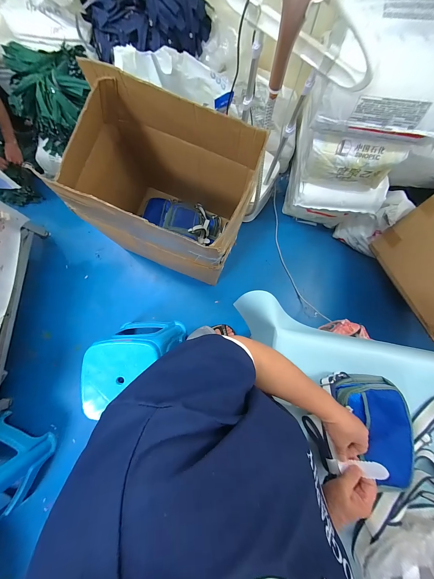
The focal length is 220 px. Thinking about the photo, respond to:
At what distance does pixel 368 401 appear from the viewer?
43.9 cm

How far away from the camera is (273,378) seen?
332mm

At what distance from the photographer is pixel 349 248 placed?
1243 millimetres

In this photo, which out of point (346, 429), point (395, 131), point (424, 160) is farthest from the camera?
point (424, 160)

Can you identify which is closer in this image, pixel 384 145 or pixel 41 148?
pixel 384 145

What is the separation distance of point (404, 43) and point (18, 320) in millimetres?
1725

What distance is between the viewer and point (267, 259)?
129.4 cm

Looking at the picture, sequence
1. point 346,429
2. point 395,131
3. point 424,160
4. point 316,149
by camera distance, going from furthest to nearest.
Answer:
point 424,160, point 316,149, point 395,131, point 346,429

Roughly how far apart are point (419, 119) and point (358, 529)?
103.2cm

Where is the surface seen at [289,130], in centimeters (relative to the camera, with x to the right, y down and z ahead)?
(24.8, -54.3, 74.7)

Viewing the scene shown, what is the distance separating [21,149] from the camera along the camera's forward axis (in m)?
1.122

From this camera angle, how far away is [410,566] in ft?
1.369

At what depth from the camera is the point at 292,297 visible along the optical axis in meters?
1.282

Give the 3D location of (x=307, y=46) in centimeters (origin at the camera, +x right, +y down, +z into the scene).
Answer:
(21.5, -57.4, 51.5)

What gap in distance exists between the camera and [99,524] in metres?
0.108

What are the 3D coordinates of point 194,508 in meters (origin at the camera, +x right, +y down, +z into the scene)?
(-0.013, 0.126, 0.126)

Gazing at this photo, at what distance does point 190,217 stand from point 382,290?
3.596ft

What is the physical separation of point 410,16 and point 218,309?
115.2 centimetres

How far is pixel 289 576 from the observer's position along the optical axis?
14.4 cm

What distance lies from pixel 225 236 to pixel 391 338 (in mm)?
1119

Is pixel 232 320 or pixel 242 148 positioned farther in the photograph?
pixel 232 320

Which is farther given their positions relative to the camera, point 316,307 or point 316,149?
point 316,307

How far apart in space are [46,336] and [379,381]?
1.425m
